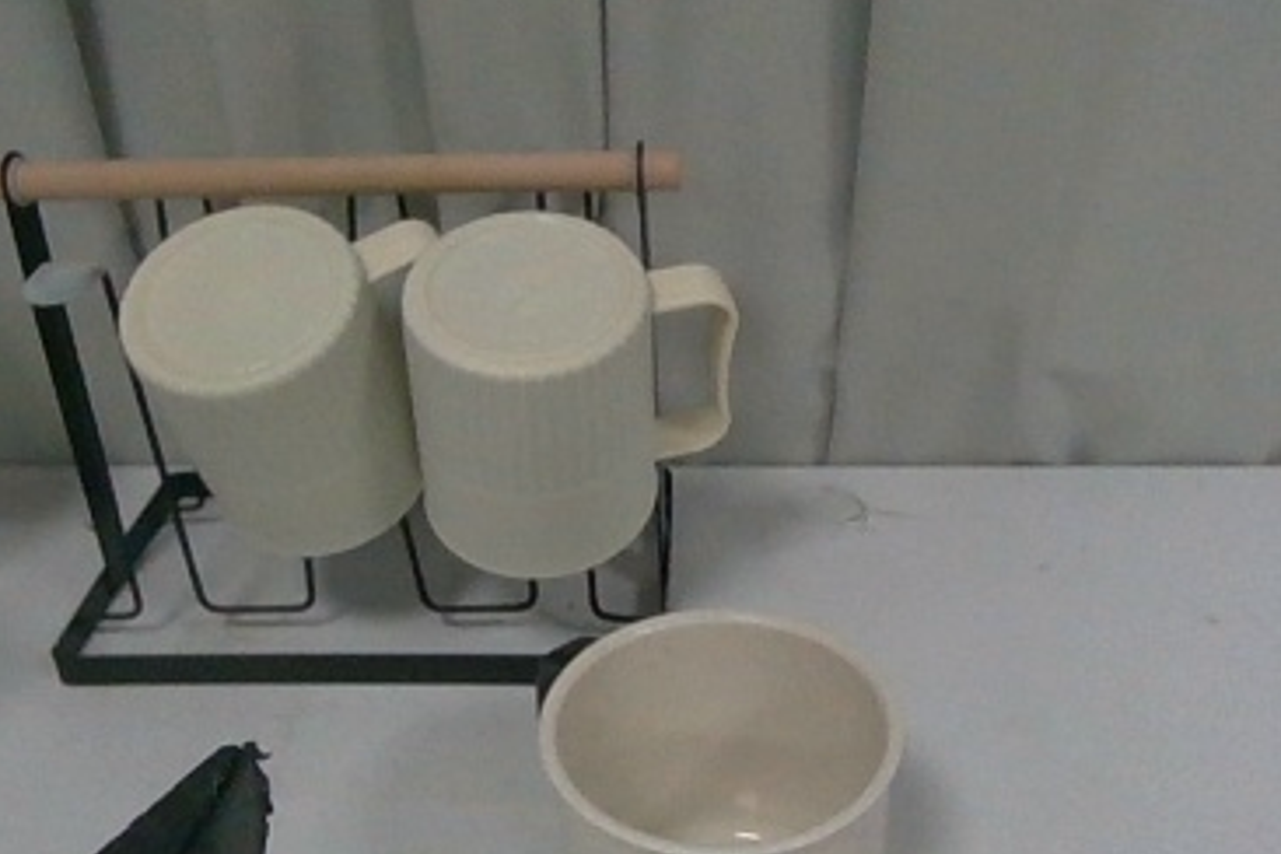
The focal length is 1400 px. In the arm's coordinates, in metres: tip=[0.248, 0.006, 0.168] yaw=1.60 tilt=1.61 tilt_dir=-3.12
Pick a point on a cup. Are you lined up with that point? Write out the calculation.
Cup: pixel (722, 747)
Going straight down, the gripper lands: below the picture
Offset right in the picture ≈ 0.004 m
Offset up in the picture ≈ 0.253 m
Picture right, in the arm's axes = (cos(yaw), sin(yaw)) = (cos(1.60), sin(1.60)) = (-0.029, 1.000)
Picture up, in the arm's axes = (-sin(yaw), cos(yaw)) = (-1.000, -0.029)
Move = offset right * picture right + offset up * picture up = 0.004 * (-0.029, 1.000) + 0.253 * (-1.000, -0.029) = (-0.253, -0.003) m
Target = tip + move = (0.248, 0.006) + (-0.253, -0.003) = (-0.005, 0.003) m
Distance to move = sqrt((-0.253)^2 + (-0.003)^2) = 0.253 m
Lined up (within 0.02 m)? 0.253 >= 0.02, so no
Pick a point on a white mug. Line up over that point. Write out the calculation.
White mug: pixel (530, 309)
Going straight down, the gripper lands: below the picture
Offset right in the picture ≈ -0.050 m
Offset up in the picture ≈ 0.309 m
Picture right, in the arm's axes = (cos(yaw), sin(yaw)) = (cos(1.60), sin(1.60)) = (-0.029, 1.000)
Picture up, in the arm's axes = (-sin(yaw), cos(yaw)) = (-1.000, -0.029)
Move = offset right * picture right + offset up * picture up = -0.050 * (-0.029, 1.000) + 0.309 * (-1.000, -0.029) = (-0.308, -0.059) m
Target = tip + move = (0.248, 0.006) + (-0.308, -0.059) = (-0.060, -0.053) m
Distance to move = sqrt((-0.308)^2 + (-0.059)^2) = 0.314 m
Already lined up (within 0.02 m)? 0.314 >= 0.02, so no
